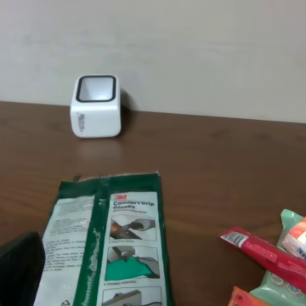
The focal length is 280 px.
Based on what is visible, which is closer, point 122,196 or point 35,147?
point 122,196

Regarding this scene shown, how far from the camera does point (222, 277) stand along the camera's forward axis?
10.74 inches

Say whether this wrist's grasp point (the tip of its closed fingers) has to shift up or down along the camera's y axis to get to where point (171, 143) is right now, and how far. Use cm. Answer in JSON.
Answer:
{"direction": "up", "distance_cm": 5.3}

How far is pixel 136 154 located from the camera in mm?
482

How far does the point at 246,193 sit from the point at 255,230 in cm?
7.1

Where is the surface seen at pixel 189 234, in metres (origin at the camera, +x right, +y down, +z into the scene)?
(0.043, 0.096, 0.323)

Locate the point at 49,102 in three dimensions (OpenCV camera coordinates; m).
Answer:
(-0.247, -0.122, 0.689)

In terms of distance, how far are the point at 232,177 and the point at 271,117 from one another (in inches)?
9.61

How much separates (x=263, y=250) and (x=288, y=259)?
0.027 metres

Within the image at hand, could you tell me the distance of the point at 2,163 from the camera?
464mm

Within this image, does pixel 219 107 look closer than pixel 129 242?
No

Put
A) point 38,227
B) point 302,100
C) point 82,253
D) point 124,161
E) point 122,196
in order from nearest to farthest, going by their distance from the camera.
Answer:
point 82,253 → point 38,227 → point 122,196 → point 124,161 → point 302,100

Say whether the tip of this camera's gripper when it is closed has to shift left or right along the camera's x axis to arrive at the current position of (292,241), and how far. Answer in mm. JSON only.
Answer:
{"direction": "right", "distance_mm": 123}

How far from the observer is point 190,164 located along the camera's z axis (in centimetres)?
45.1

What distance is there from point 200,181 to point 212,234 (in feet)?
0.343

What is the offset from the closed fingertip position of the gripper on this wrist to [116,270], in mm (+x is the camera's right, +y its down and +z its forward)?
(-44, 79, 177)

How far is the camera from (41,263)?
9.8cm

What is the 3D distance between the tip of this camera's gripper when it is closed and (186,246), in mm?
226

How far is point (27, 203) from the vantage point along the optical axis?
1.245 ft

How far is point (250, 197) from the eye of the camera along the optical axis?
375mm

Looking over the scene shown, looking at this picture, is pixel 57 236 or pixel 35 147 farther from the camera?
pixel 35 147

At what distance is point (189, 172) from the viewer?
16.92 inches

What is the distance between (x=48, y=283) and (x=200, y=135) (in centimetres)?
36.9

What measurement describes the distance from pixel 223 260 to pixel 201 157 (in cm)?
20.9

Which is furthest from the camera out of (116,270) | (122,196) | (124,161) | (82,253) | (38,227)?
(124,161)

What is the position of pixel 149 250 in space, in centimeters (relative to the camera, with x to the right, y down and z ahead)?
(-0.3, 10.3, 29.4)

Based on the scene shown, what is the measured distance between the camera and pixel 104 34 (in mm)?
575
